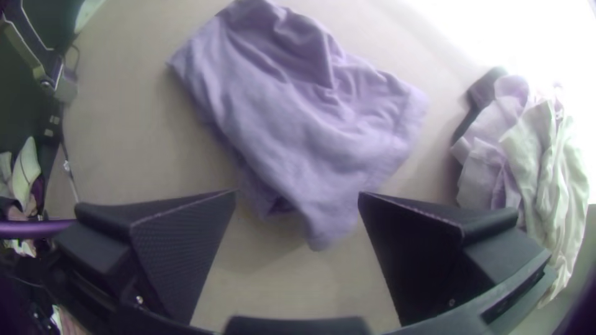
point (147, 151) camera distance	24.7 centimeters
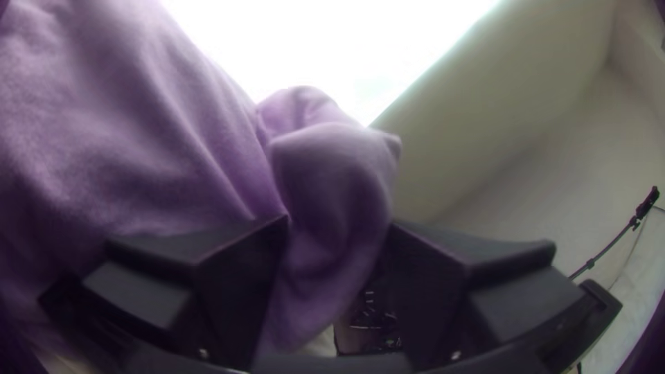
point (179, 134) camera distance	7.4 centimeters
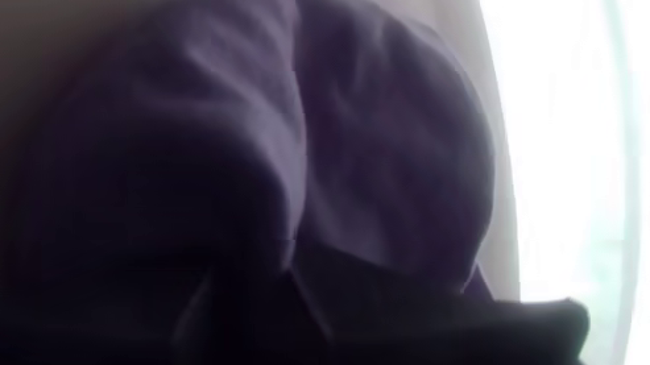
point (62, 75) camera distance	8.2 centimeters
